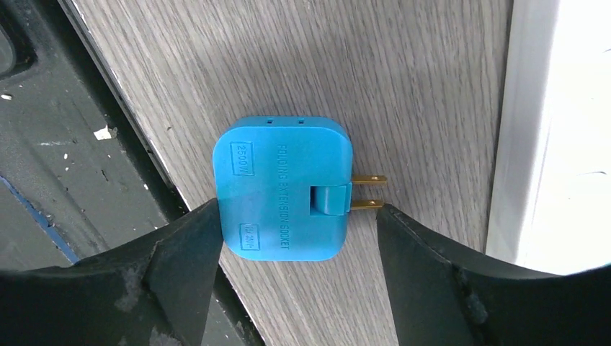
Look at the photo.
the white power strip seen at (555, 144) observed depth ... 10.5 cm.
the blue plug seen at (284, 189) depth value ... 12.1 cm.
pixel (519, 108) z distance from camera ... 11.5 cm.
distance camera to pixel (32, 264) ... 16.6 cm.
